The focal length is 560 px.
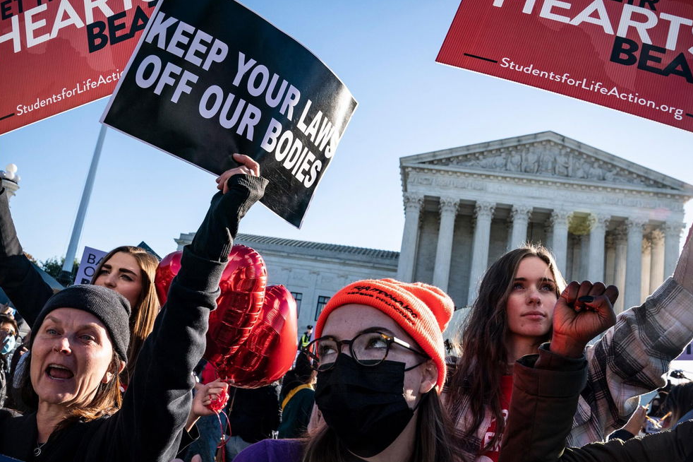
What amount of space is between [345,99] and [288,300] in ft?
3.56

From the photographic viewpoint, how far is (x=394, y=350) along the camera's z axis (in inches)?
67.3

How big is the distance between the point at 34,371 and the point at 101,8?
199 cm

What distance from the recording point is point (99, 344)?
80.8 inches

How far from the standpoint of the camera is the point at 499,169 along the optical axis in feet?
125

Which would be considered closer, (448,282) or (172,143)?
(172,143)

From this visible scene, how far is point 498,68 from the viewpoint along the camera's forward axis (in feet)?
8.68

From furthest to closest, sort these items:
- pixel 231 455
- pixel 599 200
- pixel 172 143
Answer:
pixel 599 200, pixel 231 455, pixel 172 143

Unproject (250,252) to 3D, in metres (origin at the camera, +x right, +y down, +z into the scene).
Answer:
(-0.44, 0.10, 2.55)

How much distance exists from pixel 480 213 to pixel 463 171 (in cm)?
308

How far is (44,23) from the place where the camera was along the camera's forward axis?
9.99ft

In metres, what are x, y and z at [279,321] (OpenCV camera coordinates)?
(-0.33, 0.45, 2.76)

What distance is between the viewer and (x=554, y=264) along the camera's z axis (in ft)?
9.24

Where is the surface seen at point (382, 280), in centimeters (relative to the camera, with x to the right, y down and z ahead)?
(12, 17, 195)

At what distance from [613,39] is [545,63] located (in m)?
0.33

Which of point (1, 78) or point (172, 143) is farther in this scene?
point (1, 78)

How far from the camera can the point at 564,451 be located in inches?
64.4

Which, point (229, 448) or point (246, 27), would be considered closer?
point (246, 27)

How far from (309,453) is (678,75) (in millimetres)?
2280

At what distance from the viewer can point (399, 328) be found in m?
1.76

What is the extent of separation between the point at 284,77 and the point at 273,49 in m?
0.13

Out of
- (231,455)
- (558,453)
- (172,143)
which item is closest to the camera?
(558,453)

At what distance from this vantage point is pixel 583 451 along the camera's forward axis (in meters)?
1.64
